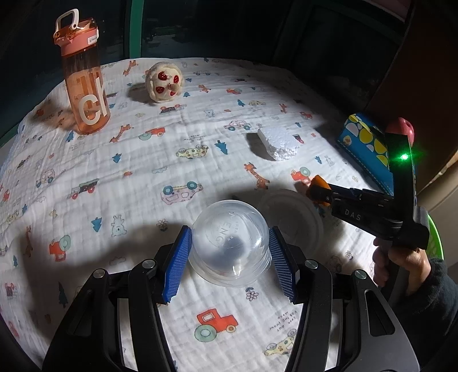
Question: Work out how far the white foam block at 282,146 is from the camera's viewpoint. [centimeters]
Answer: The depth is 26.9 centimeters.

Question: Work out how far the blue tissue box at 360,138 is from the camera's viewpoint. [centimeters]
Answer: The depth is 30.8 centimeters.

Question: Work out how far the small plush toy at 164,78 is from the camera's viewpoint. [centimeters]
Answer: The depth is 27.7 centimeters.

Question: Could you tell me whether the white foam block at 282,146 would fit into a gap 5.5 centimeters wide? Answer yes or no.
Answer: no

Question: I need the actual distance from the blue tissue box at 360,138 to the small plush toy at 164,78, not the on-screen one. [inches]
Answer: My estimate is 16.9 inches.

